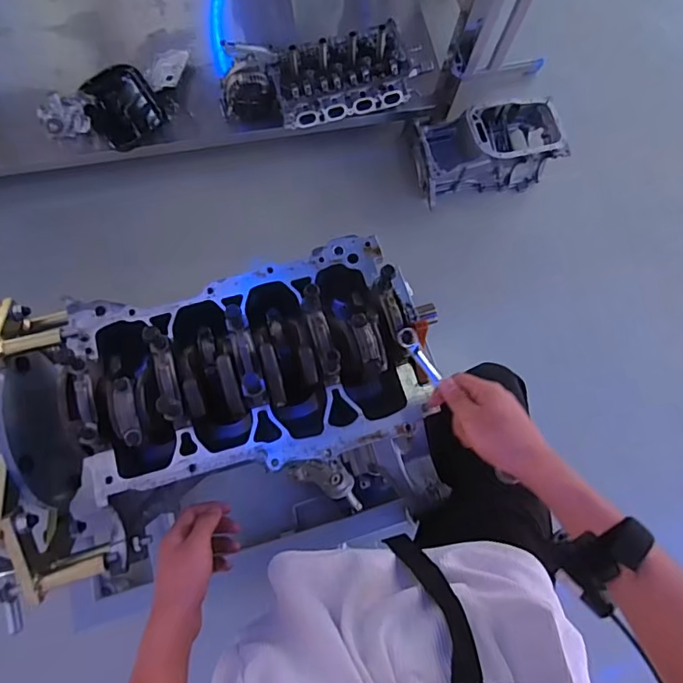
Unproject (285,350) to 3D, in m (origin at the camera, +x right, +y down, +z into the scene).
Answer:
(-0.068, 0.011, 0.618)

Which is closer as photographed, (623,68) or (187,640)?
(187,640)

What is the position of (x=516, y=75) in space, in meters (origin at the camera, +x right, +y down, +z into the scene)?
(0.590, -0.895, 1.702)

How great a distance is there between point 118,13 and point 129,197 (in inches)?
22.34

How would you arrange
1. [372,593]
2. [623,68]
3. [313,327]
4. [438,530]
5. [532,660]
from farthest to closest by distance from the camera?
[623,68]
[438,530]
[313,327]
[372,593]
[532,660]

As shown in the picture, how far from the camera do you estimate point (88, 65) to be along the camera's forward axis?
1552 mm

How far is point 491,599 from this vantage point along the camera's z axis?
48.5 centimetres

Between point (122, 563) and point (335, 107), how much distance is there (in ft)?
4.17

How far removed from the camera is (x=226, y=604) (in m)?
1.10

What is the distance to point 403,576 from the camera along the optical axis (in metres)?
0.56

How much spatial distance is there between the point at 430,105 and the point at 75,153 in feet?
3.54

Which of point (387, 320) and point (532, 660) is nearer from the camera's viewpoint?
point (532, 660)

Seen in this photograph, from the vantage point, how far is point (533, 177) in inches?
62.32

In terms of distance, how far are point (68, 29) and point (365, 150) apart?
3.301ft

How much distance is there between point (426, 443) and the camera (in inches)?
26.60

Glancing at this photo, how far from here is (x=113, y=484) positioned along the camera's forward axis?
552mm

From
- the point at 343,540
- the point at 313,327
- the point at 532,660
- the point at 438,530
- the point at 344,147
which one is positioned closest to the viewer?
the point at 532,660

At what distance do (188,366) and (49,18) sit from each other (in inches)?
61.17

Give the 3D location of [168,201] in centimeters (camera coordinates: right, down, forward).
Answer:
(-61.9, -50.2, 180.1)

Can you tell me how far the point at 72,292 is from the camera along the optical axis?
5.705 feet

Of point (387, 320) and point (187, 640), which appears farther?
point (387, 320)

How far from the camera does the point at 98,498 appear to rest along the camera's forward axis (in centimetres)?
54.2

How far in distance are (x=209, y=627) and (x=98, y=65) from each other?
1.63 m
